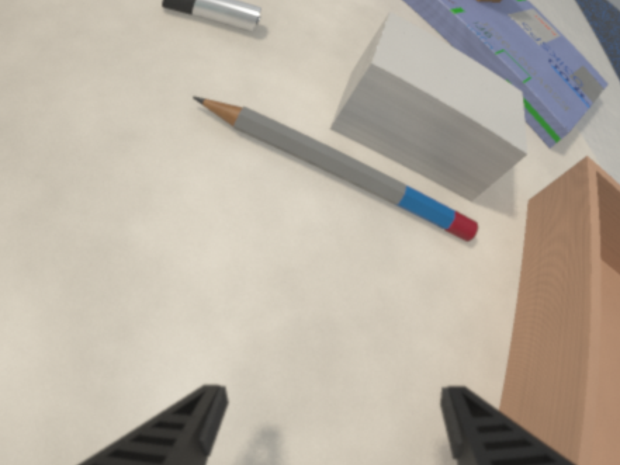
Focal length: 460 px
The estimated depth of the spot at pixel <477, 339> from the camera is 7 inches.
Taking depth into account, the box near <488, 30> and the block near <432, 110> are 6 inches apart.
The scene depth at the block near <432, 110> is 7 inches.
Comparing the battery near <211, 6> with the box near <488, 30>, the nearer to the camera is the battery.
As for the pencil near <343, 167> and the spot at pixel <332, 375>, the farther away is the pencil near <343, 167>.
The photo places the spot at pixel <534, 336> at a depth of 7 inches.
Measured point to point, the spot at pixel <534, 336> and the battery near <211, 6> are 9 inches apart.
